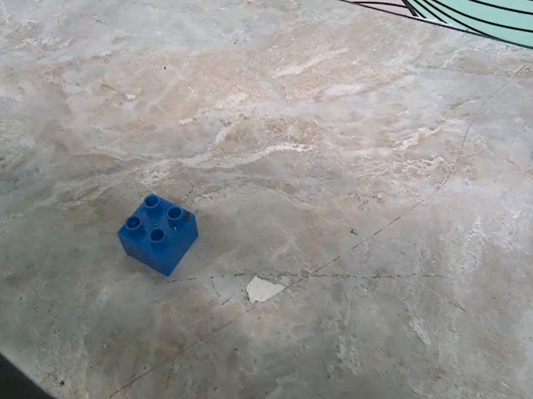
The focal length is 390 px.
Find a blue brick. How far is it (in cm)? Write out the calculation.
Position in the image: (158, 233)
Opposite edges: (138, 260), (177, 206)
Apparent size = √((177 - 138)² + (260 - 206)²) = 67 px
Real size ≈ 3.6 cm
Distance = focal length × real size / apparent size = 390 × 3.6 / 67 = 21.0 cm
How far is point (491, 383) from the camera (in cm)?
19.2
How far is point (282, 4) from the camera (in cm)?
39.5
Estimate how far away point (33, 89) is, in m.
0.31
